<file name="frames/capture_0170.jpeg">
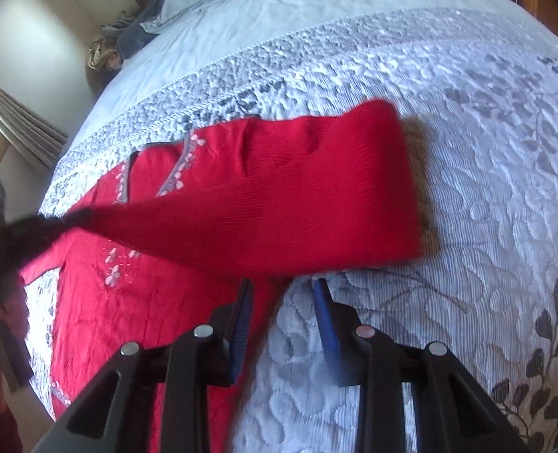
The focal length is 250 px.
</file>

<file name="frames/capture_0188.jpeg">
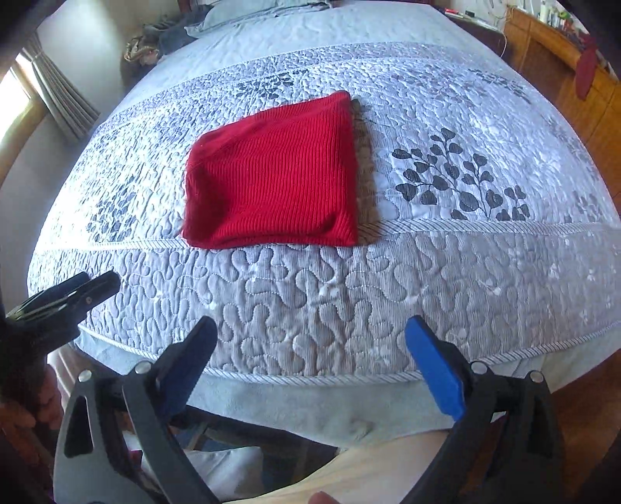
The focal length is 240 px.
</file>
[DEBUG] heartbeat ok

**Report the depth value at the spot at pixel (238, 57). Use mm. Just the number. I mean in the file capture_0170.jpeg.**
396

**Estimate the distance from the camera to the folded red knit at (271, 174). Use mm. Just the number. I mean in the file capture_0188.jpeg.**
266

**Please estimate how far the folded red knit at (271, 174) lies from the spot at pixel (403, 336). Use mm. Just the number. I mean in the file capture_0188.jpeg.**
225

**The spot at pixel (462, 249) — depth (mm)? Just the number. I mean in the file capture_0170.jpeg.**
128

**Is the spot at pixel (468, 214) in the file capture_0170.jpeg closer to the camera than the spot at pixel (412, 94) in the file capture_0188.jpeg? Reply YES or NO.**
YES

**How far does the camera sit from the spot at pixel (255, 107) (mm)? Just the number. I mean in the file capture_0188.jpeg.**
421

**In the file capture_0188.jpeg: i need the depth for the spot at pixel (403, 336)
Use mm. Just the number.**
200

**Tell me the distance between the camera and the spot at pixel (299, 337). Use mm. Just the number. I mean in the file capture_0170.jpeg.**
156

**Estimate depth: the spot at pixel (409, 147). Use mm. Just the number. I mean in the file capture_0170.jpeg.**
173

